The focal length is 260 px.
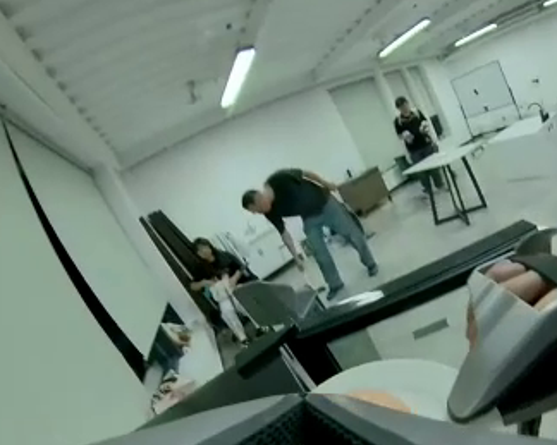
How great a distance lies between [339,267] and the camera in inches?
140.44

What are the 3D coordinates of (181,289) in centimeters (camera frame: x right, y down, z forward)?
(-130.6, 86.1, 329.5)

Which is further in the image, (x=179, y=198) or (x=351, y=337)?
(x=179, y=198)

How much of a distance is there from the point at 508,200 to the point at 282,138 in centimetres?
386.9

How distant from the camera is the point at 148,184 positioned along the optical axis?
410.4 cm

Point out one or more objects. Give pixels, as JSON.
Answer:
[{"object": "plate", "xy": [391, 384]}]

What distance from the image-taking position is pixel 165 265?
324.4 centimetres

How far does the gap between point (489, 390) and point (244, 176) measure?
4.724 m

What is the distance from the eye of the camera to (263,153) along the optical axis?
482.4cm

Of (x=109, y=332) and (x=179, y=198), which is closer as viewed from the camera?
(x=109, y=332)

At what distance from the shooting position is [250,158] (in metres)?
4.730

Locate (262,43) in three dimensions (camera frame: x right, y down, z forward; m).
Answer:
(-0.246, -2.355, 3.184)

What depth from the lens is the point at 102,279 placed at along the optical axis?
1646mm

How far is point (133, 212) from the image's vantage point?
3.186 meters

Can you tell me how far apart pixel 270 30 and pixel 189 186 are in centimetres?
261.8

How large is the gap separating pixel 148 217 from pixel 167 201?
2.984ft

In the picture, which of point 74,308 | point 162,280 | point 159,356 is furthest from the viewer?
point 162,280

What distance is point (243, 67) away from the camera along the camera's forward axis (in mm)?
2756
